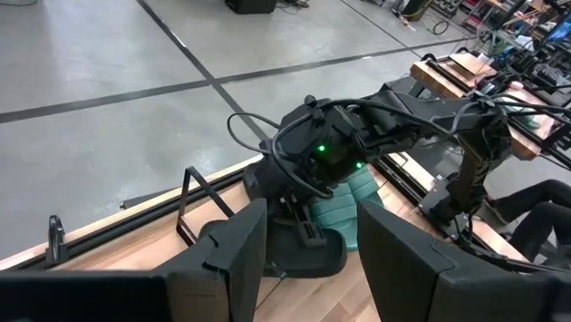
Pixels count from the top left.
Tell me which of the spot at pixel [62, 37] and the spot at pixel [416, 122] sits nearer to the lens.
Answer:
The spot at pixel [416, 122]
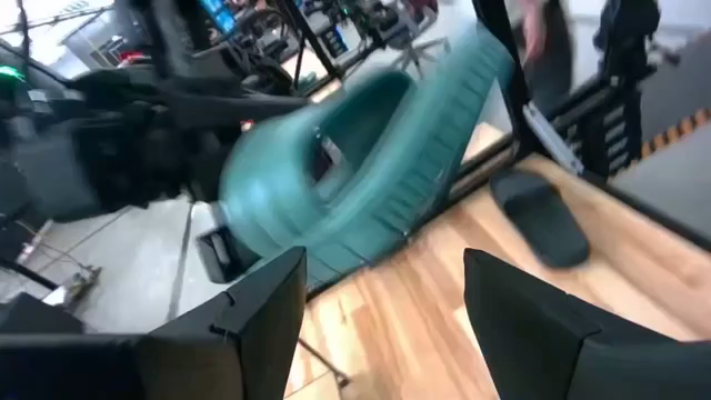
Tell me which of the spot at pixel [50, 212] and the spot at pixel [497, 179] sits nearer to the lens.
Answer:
The spot at pixel [50, 212]
